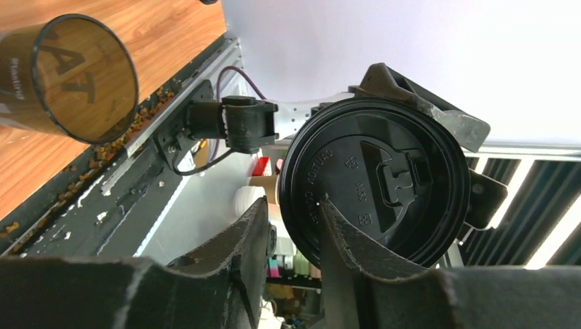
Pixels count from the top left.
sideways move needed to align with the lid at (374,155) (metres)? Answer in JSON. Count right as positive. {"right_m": 0.040}
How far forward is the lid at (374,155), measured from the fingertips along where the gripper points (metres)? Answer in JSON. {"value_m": 0.017}
